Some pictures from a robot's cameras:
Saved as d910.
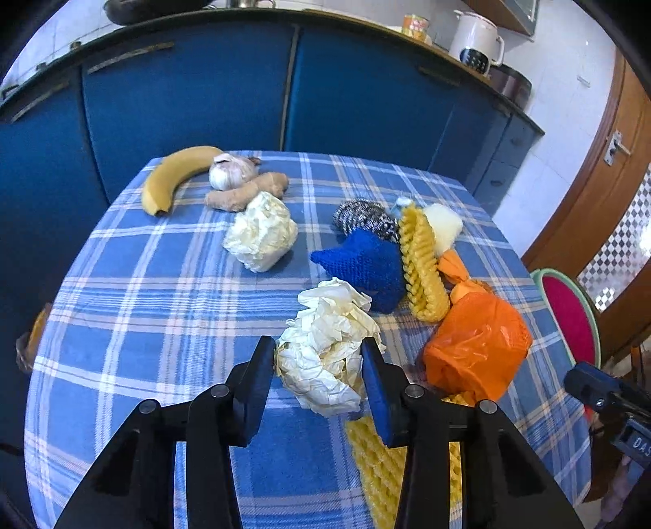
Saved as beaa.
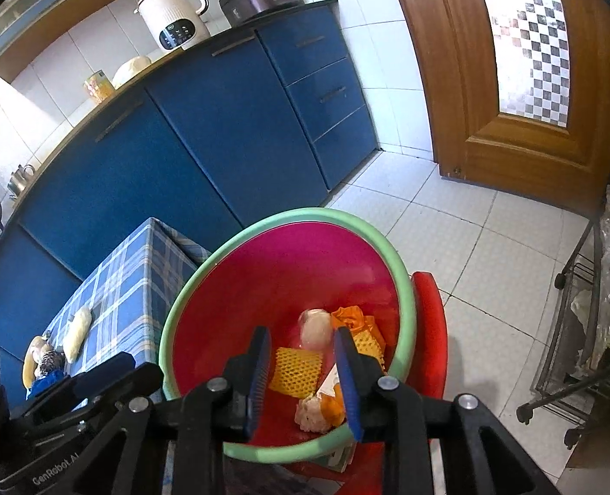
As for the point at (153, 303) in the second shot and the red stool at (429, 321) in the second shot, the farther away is the point at (153, 303) in the second shot.
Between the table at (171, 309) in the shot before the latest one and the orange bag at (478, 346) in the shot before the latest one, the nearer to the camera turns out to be the orange bag.
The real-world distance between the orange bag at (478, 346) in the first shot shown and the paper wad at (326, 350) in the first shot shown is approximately 3.7 in.
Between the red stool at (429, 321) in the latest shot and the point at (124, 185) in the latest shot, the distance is 27.6 in.
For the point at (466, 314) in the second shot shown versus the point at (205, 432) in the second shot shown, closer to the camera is the point at (205, 432) in the second shot shown.
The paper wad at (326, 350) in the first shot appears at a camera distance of 4.0 in.
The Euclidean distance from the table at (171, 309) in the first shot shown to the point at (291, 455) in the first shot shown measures 5.0 in.
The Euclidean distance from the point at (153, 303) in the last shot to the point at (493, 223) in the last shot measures 38.3 in.
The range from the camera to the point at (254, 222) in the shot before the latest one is 6.5 in.
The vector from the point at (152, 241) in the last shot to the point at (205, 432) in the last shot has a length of 15.8 in.
